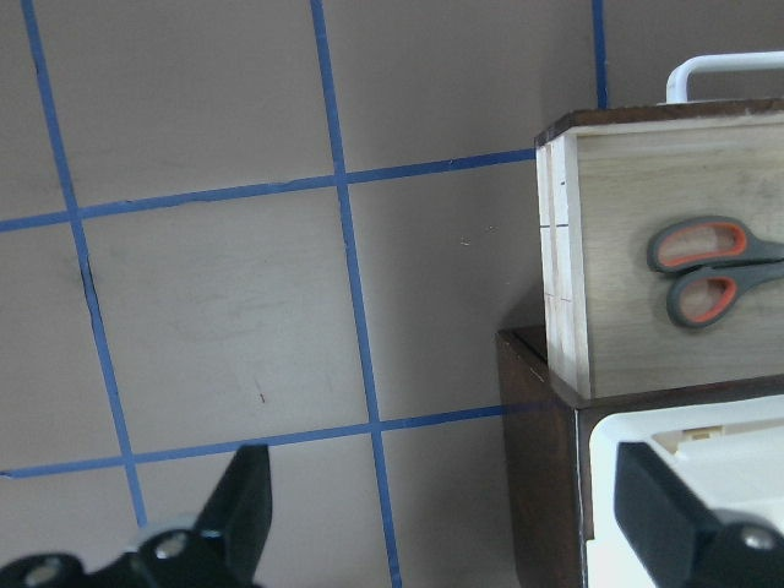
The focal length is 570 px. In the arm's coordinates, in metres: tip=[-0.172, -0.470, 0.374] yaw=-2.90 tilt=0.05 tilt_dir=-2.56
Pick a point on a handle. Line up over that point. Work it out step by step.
Handle: pixel (679, 85)
Where the gripper would land: (403, 259)
Error right in the image ≈ 0.177 m
Error up in the image ≈ 0.128 m
Image right, in the arm's axes = (cos(yaw), sin(yaw)) = (cos(-2.90), sin(-2.90)) = (-0.971, -0.239)
Image up, in the arm's axes = (-sin(yaw), cos(yaw)) = (0.239, -0.971)
Move = error right × image right + error up × image up = 0.177 × (-0.971, -0.239) + 0.128 × (0.239, -0.971) = (-0.141, -0.167) m
New position = tip + move = (-0.172, -0.470) + (-0.141, -0.167) = (-0.313, -0.637) m
Length of the move = √((-0.141)² + (-0.167)²) = 0.219 m
Lined up to begin with (within 0.02 m)? 0.219 ≥ 0.02, so no
